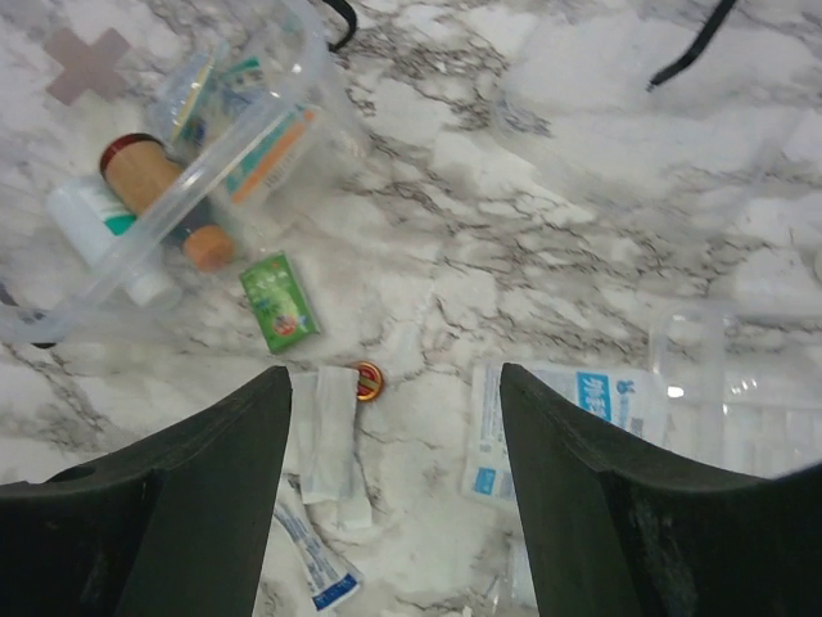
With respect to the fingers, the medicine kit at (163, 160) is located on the left.
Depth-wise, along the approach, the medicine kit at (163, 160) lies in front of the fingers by 21 centimetres.
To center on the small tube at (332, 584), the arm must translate left.
